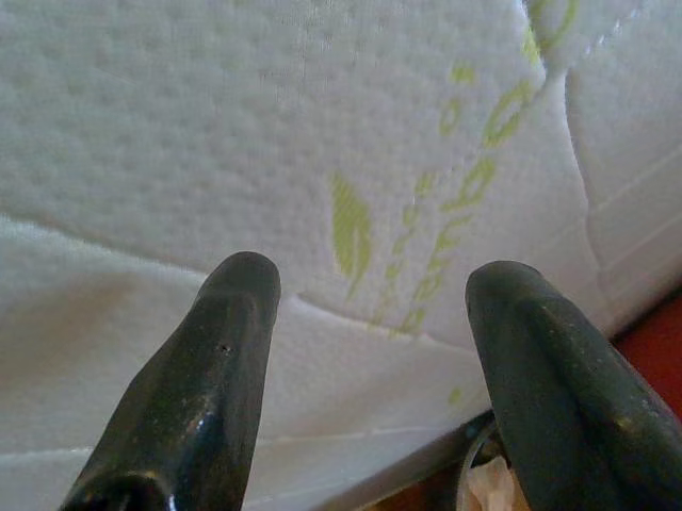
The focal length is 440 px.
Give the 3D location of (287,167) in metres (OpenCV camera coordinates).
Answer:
(-0.014, -0.023, 0.113)

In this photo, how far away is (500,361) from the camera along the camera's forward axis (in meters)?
0.08

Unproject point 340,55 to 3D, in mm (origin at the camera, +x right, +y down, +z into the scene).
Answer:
(0, -45, 97)

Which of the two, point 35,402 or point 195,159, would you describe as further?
point 35,402

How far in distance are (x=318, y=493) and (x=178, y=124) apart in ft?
1.37

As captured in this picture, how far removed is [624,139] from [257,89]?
0.15 metres

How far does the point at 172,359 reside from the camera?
63 mm

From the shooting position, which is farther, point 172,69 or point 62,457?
point 62,457

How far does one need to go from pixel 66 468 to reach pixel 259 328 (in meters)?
0.17

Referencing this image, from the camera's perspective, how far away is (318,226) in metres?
0.13

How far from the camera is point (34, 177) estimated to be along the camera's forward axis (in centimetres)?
8.9

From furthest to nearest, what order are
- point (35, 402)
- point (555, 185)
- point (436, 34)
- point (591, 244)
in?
1. point (591, 244)
2. point (555, 185)
3. point (35, 402)
4. point (436, 34)

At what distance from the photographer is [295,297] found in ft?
0.51

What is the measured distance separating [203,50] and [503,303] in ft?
0.25

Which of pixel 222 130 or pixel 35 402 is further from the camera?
pixel 35 402

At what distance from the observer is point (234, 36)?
0.09 metres

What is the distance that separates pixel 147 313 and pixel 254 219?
45 mm

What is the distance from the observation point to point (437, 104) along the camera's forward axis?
0.12m

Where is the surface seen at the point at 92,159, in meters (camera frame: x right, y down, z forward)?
(-0.053, -0.021, 0.092)

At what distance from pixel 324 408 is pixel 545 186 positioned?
165 mm

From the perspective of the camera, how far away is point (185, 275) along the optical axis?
0.13 meters

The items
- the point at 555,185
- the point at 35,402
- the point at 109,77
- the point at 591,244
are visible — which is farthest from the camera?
the point at 591,244

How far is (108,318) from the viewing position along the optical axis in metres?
0.12
